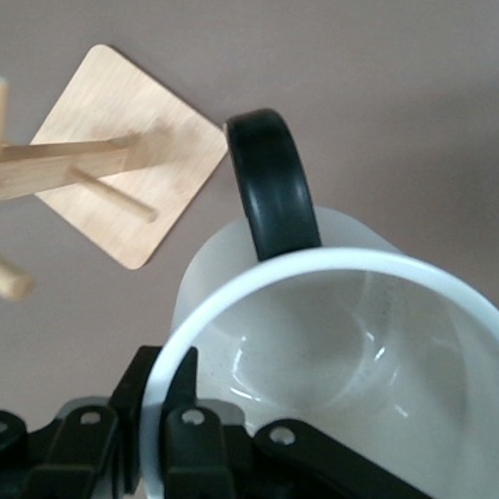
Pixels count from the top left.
I'd like to know the width of the black loop handle at (x=274, y=187). [mm] Use a full sentence.
Answer:
For the black loop handle at (x=274, y=187), the width is 15mm.
Length of the black loop handle at (x=274, y=187) in mm? Use a full sentence.
Answer:
Measured end to end, the black loop handle at (x=274, y=187) is approximately 36mm.
please estimate depth for the black loop handle at (x=274, y=187)
[mm] Use a full sentence.
Answer:
Measured from the camera, the black loop handle at (x=274, y=187) is 123mm away.
